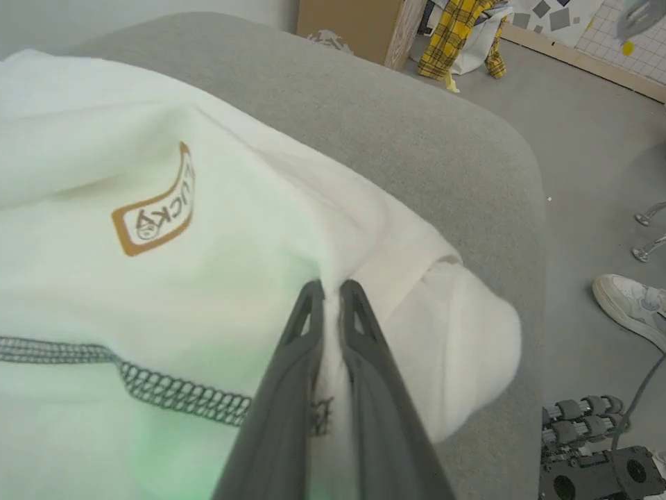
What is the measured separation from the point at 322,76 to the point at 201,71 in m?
0.121

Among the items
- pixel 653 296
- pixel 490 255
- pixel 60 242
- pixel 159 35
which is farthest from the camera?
pixel 653 296

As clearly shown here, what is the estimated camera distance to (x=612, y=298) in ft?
2.630

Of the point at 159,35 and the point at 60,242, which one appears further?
the point at 159,35

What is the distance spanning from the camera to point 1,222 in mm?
174

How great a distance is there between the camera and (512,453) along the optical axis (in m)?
0.166

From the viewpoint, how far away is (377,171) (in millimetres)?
269

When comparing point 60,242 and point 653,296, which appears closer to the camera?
point 60,242

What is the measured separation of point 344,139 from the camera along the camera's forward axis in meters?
0.285

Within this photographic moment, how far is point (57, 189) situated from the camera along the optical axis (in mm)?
180

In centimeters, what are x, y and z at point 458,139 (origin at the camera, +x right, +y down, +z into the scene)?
(12.1, -10.7, 32.4)

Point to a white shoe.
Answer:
(651,320)

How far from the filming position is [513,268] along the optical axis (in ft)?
0.778

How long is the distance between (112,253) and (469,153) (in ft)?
0.952

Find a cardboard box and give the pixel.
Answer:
[346,24]

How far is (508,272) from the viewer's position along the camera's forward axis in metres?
0.234

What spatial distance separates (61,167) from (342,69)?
0.302 metres

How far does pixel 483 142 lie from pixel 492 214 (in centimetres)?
10.1

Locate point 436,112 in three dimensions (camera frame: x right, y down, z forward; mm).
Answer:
(107, -144, 352)
